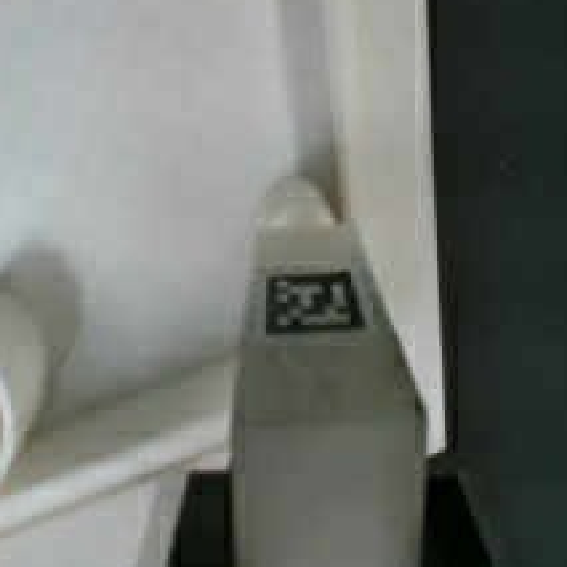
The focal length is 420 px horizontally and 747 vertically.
In terms of distance to the camera, between the spot at pixel column 259, row 427 and the spot at pixel column 9, row 105 the larger belongs to the spot at pixel column 9, row 105.
The camera sees the spot at pixel column 523, row 158 at a depth of 16 centimetres.
The spot at pixel column 272, row 65 lies at roughly 15 centimetres from the camera.
